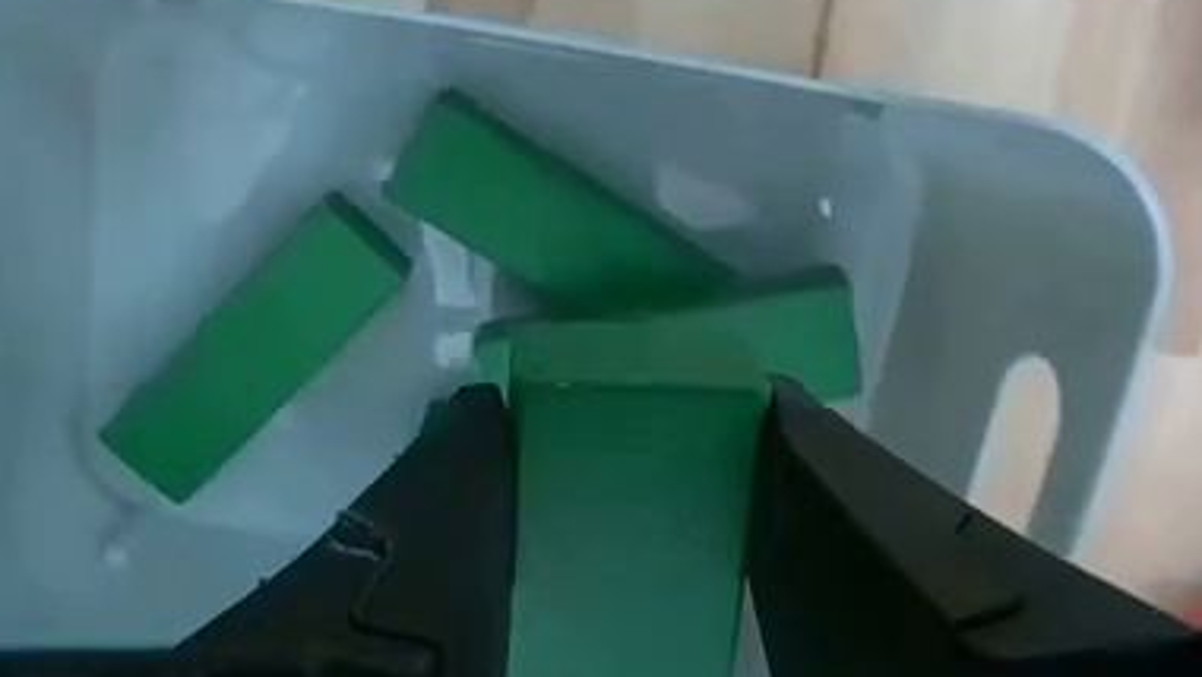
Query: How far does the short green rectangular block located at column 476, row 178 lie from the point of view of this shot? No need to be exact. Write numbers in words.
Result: twenty-one centimetres
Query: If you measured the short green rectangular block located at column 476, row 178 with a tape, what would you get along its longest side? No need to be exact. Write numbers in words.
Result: six centimetres
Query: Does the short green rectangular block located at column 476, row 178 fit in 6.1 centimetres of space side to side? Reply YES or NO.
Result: YES
